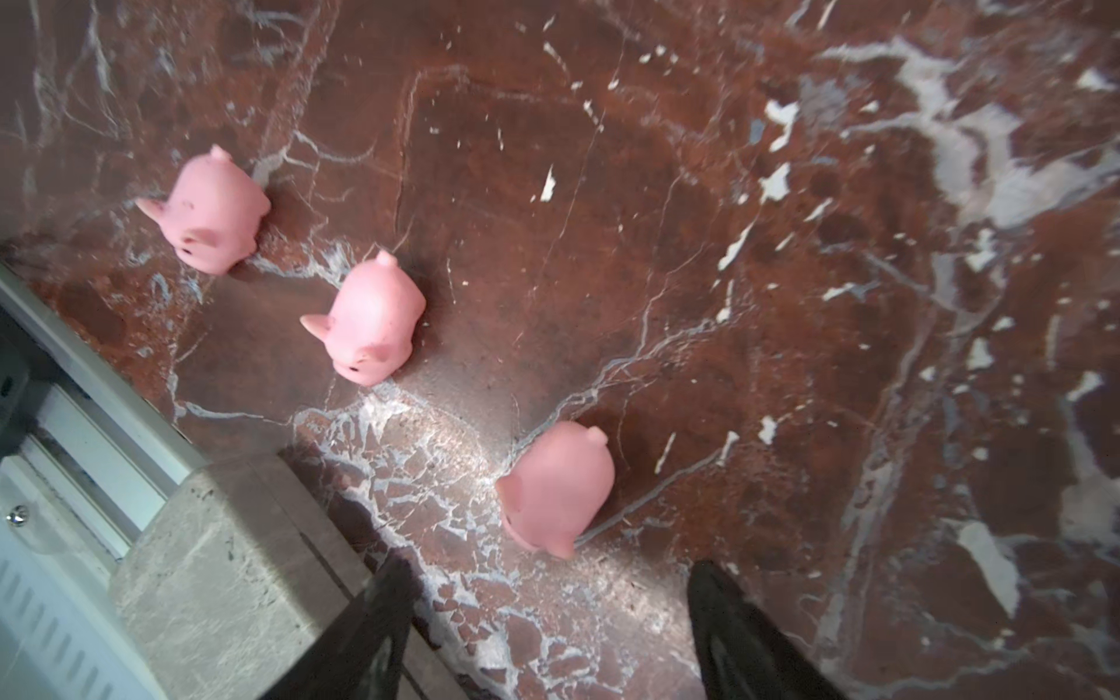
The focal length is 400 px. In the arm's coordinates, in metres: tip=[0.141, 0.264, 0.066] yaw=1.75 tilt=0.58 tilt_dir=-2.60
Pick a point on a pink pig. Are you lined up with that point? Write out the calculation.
Pink pig: pixel (207, 217)
Where the gripper would land: (564, 527)
Error right in the picture ~ -0.150 m
Error up in the picture ~ 0.109 m
Picture right, in the arm's axes = (cos(yaw), sin(yaw)) = (cos(1.75), sin(1.75)) = (-0.178, 0.984)
Picture up, in the arm's axes = (-sin(yaw), cos(yaw)) = (-0.984, -0.178)
Move = error right * picture right + error up * picture up = -0.150 * (-0.178, 0.984) + 0.109 * (-0.984, -0.178) = (-0.081, -0.167) m
Target = tip + move = (0.141, 0.264) + (-0.081, -0.167) = (0.060, 0.097) m
Length of the move = sqrt((-0.081)**2 + (-0.167)**2) = 0.186 m
Lined up (within 0.02 m)? 0.186 >= 0.02, so no
